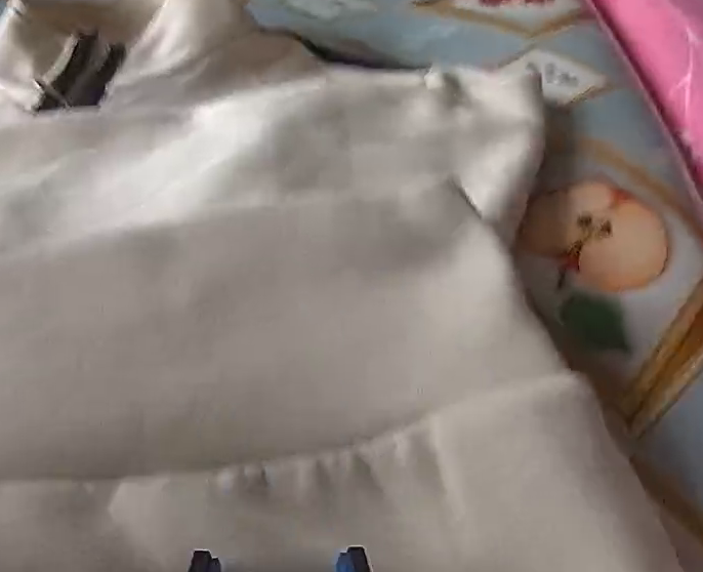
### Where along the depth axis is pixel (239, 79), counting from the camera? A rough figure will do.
0.33 meters

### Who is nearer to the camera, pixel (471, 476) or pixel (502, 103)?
Pixel (471, 476)

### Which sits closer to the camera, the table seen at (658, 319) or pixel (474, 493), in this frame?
Pixel (474, 493)

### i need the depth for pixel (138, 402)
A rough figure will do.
0.16 meters

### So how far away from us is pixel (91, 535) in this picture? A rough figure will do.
0.13 meters

